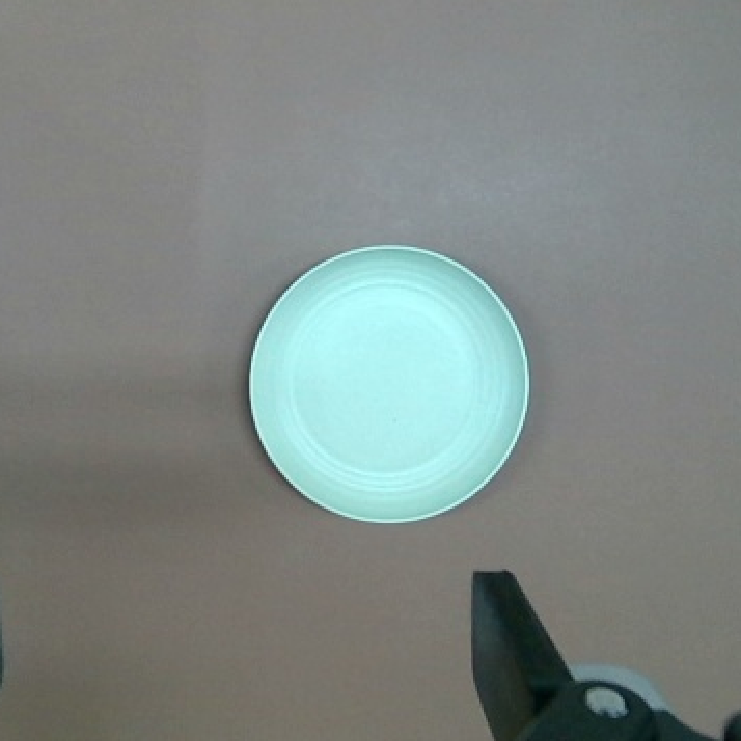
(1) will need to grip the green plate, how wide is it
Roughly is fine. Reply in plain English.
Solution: The estimated width of the green plate is 23 centimetres.
